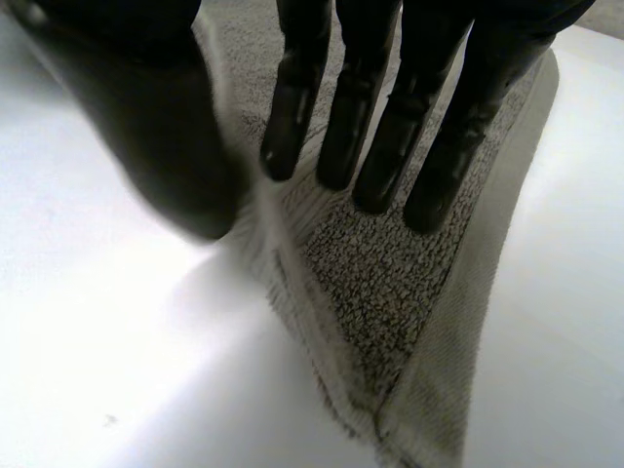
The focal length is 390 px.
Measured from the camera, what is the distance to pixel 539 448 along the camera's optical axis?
190 mm

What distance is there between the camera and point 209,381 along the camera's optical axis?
19.3 cm

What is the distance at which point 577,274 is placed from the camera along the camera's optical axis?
0.829 feet

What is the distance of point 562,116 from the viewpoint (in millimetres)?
360

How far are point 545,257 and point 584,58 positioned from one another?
1.038ft

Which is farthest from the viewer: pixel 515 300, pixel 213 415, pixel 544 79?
pixel 544 79

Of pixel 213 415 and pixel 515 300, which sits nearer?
pixel 213 415

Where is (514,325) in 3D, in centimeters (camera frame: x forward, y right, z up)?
(22.7, 12.2, -5.6)

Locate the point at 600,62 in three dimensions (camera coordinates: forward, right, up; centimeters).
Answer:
(42.9, 32.9, 18.9)

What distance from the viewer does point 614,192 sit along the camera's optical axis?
0.998 ft

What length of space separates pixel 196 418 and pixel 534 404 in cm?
17.5

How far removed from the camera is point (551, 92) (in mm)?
377

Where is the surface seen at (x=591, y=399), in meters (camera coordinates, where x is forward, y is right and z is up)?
(0.206, 0.153, -0.091)

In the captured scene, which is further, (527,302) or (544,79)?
(544,79)

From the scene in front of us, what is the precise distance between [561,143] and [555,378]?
22.0 cm

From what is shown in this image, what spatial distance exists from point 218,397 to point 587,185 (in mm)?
318

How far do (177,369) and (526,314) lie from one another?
0.203 metres

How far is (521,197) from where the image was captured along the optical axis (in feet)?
0.952

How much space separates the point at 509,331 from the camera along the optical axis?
22.5 cm

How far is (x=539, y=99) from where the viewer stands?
36.7 cm

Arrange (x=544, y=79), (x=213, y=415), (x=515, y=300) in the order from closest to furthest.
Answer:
(x=213, y=415), (x=515, y=300), (x=544, y=79)

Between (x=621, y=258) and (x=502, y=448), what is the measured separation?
16.7 centimetres

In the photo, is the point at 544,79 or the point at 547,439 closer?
the point at 547,439
